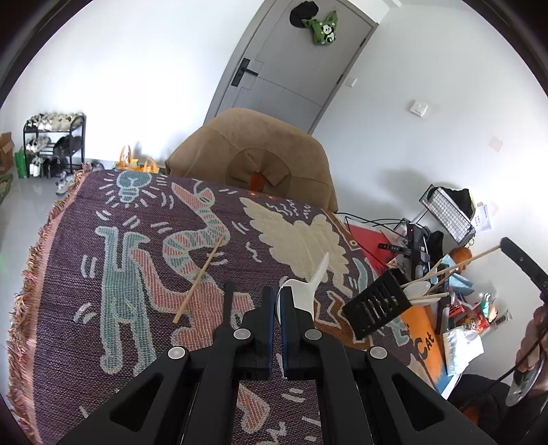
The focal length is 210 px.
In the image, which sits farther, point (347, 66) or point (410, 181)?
point (347, 66)

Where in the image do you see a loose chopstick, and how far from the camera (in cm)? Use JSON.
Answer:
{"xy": [189, 295], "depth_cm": 25.2}

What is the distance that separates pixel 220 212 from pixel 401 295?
35.6 centimetres

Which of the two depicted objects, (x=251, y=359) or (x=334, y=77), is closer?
(x=251, y=359)

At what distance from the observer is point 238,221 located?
0.41 metres

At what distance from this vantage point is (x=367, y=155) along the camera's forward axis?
1121 mm

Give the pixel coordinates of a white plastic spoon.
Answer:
(310, 284)

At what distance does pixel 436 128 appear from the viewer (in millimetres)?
707

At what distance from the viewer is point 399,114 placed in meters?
0.90

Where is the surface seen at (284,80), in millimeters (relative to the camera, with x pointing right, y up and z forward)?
(64, 1173, 1246)

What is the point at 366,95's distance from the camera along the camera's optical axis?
1.11m

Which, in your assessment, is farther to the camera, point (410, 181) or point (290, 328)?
point (410, 181)

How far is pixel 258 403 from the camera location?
19.1 centimetres

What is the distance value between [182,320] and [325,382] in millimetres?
225

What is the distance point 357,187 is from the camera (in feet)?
3.90

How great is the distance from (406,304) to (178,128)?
1670 mm

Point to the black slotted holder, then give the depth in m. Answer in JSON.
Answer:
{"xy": [377, 306], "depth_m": 0.304}

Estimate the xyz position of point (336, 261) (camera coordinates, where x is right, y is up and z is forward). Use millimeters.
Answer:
(137, -52, 463)

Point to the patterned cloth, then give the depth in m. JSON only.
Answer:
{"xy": [144, 240], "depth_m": 0.278}

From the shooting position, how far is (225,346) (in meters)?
0.07

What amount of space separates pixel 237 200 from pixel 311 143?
1.219ft
